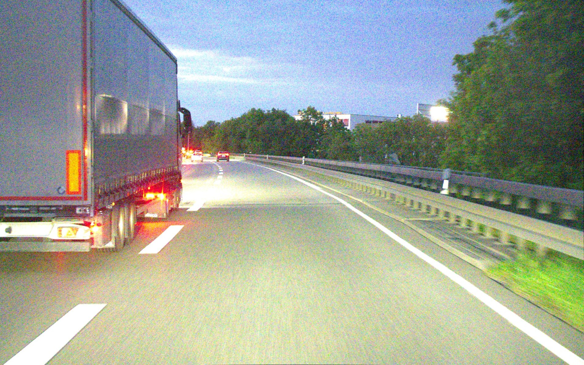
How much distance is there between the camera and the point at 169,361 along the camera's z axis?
306 inches

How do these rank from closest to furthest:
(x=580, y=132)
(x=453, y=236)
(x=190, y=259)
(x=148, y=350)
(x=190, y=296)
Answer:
(x=148, y=350) → (x=190, y=296) → (x=190, y=259) → (x=453, y=236) → (x=580, y=132)

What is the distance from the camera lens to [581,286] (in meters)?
10.8

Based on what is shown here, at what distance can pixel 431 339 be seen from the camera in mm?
8879

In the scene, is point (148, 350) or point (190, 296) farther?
point (190, 296)

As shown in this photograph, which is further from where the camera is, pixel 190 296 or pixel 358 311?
pixel 190 296

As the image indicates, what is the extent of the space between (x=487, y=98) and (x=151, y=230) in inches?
728

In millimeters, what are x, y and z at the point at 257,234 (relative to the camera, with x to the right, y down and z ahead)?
(-623, 1069, 20161)

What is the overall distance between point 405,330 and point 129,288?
13.1ft

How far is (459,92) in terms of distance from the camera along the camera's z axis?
42142 mm

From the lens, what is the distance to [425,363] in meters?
7.88

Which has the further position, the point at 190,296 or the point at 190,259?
the point at 190,259

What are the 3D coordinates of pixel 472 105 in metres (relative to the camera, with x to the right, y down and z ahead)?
(6.42, -2.56, 36.69)

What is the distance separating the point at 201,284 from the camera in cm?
1263

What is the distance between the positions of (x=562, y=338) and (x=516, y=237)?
854 centimetres

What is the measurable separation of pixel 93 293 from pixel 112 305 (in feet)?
3.46

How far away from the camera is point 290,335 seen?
354 inches

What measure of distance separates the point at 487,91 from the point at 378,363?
97.0ft

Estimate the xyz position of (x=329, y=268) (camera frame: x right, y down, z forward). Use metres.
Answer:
(0.54, 1.23, 14.30)

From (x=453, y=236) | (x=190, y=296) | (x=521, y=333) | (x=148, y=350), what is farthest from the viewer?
(x=453, y=236)

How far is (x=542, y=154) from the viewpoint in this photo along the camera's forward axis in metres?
35.3

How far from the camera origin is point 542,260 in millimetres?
13603

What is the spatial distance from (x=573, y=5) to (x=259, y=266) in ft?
43.1
